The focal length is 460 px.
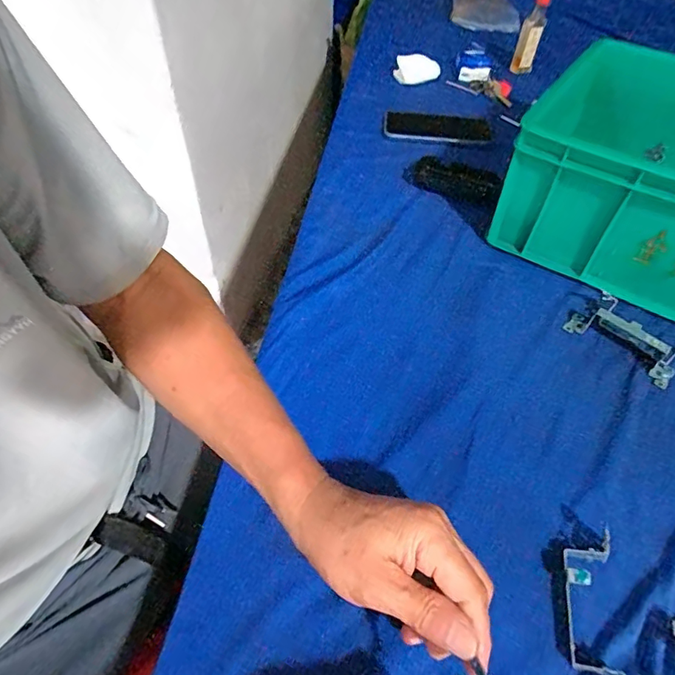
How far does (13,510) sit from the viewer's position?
0.933 ft

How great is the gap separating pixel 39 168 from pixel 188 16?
108.0 centimetres

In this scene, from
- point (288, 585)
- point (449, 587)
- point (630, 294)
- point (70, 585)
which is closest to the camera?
point (449, 587)

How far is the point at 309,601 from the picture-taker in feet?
1.034

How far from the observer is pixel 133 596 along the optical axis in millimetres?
391

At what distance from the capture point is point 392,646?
29.2 cm

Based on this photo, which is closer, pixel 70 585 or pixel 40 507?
pixel 40 507

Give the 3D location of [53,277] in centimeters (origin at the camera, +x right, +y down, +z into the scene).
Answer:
(-17.1, -3.6, 28.2)

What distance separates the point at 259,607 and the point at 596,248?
463mm

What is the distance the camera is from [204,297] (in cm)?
36.0

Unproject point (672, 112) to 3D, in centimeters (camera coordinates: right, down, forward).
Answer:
(46.9, -31.4, 65.4)

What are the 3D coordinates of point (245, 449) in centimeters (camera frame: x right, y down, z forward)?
(-6.4, 7.8, 32.2)

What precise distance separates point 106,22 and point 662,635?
36.78 inches

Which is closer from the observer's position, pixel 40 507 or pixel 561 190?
pixel 40 507

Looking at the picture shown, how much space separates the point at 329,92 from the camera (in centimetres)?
149.1

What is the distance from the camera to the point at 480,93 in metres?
0.801

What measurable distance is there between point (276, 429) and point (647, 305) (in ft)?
1.422

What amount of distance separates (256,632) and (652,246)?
0.503 metres

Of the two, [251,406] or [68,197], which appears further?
[251,406]

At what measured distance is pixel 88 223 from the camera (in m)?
0.284

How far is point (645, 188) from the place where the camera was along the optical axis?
0.426 metres

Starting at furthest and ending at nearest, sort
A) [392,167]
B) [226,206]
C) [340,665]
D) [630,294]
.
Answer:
1. [226,206]
2. [392,167]
3. [630,294]
4. [340,665]

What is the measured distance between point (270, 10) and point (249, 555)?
127.1cm
